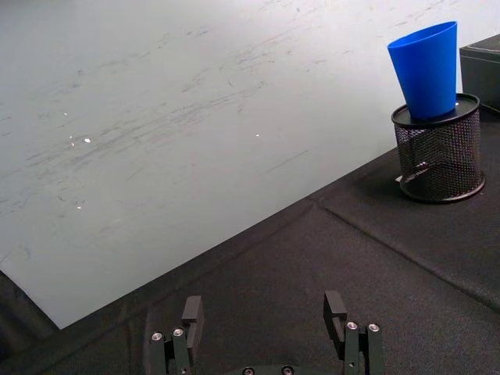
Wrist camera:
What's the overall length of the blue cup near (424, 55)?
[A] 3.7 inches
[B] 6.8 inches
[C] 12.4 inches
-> A
